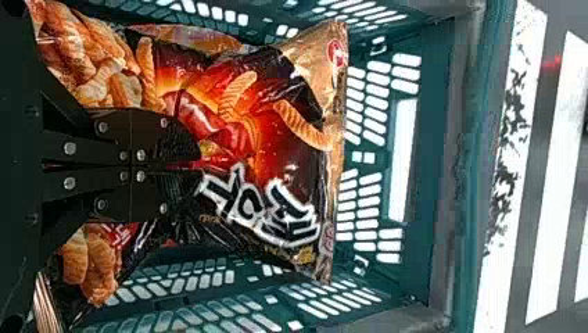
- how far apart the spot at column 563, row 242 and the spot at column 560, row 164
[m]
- 0.703 m.
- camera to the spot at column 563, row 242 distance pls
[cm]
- 253.8 cm.
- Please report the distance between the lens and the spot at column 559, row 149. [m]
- 2.328 m.
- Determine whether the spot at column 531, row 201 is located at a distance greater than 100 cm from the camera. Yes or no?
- Yes.
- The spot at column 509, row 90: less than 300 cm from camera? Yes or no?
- Yes.
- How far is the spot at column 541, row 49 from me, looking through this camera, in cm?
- 204.0 cm.
